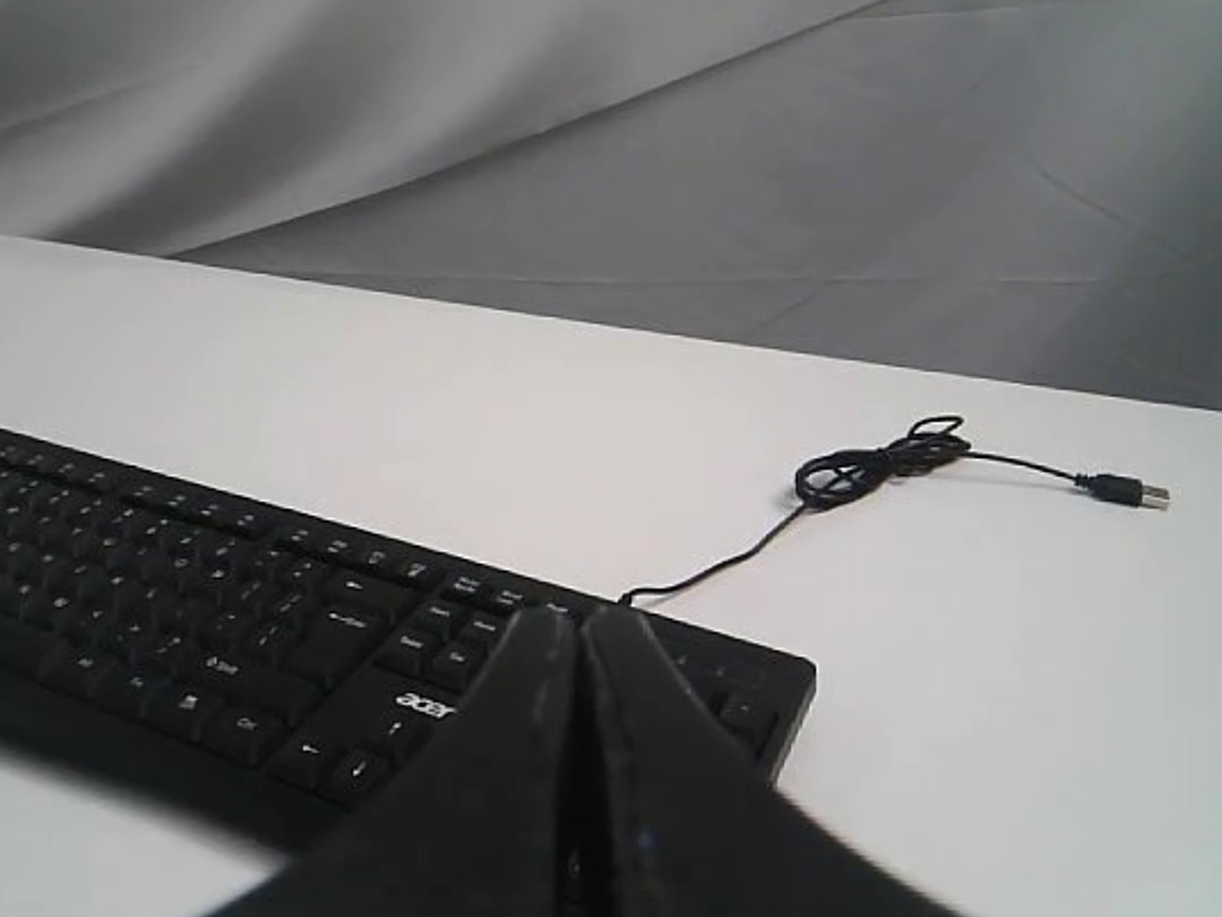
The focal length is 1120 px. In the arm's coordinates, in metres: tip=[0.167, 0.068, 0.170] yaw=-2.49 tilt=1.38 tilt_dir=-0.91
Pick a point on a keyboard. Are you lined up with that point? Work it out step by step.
Keyboard: at (178, 605)
Going straight down, the gripper lands: below the image
Offset right in the image ≈ -0.145 m
Offset up in the image ≈ 0.248 m
Image right, in the arm's axes = (cos(yaw), sin(yaw)) = (cos(-2.49), sin(-2.49)) = (-0.795, -0.606)
Image up, in the arm's axes = (-sin(yaw), cos(yaw)) = (0.606, -0.795)
Move = offset right * image right + offset up * image up = -0.145 * (-0.795, -0.606) + 0.248 * (0.606, -0.795) = (0.266, -0.109) m
Goal = tip + move = (0.167, 0.068) + (0.266, -0.109) = (0.433, -0.041) m
Distance to move = sqrt(0.266^2 + (-0.109)^2) = 0.287 m
Lined up (within 0.02 m)? 0.287 >= 0.02, so no
